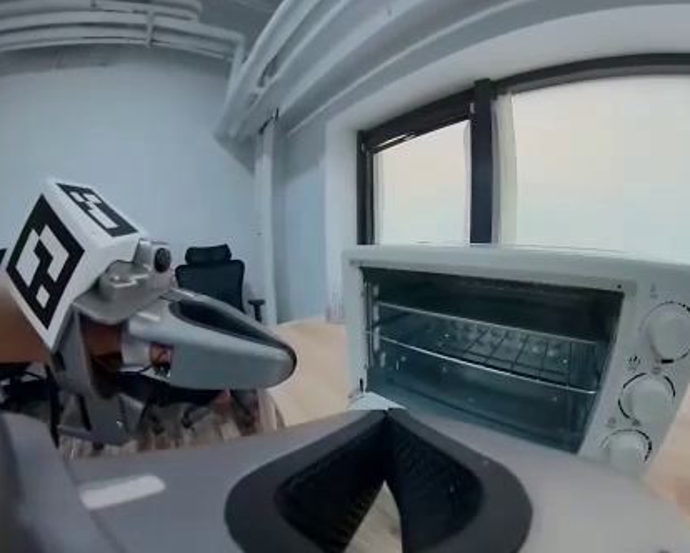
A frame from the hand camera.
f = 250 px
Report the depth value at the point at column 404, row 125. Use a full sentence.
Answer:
In camera coordinates, the point at column 404, row 125 has a depth of 132.2 cm.
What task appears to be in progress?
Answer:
The grippers appear to be positioned to operate or interact with the toaster oven.
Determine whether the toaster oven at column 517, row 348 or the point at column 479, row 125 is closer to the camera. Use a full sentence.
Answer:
Between the point at column 479, row 125 and the toaster oven at column 517, row 348, the nearer to the camera turns out to be the toaster oven at column 517, row 348.
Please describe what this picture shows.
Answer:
The picture shows a gripper in the foreground and another bearing black-and-white square markers at the left, facing a white countertop oven in a room with a window and a black office chair.
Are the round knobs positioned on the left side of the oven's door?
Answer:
No, the round knobs are on the right side of the door.
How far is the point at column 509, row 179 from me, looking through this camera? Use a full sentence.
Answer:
The range from the camera to the point at column 509, row 179 is 93.7 cm.
